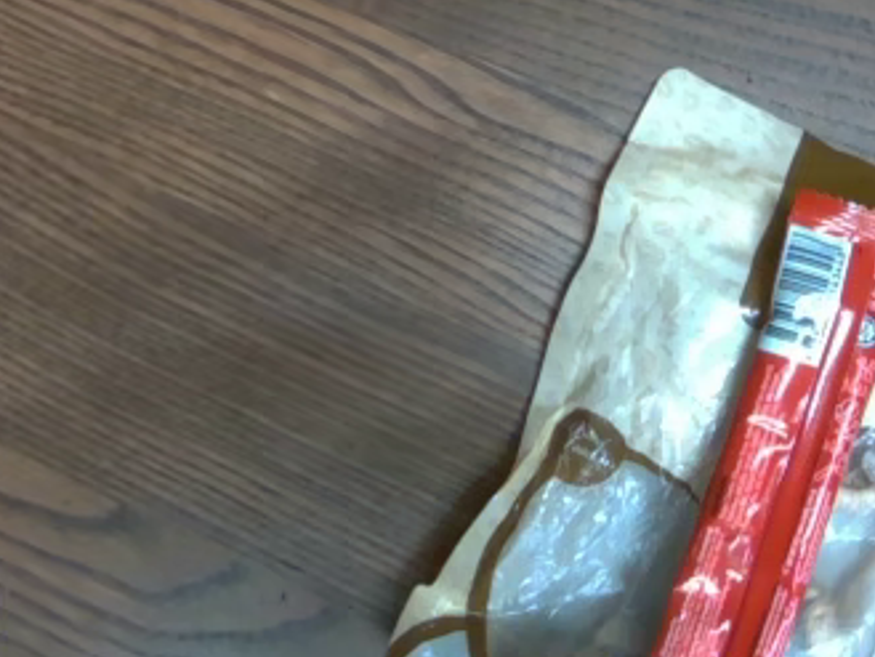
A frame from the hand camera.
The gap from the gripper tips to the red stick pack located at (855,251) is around 16 centimetres.
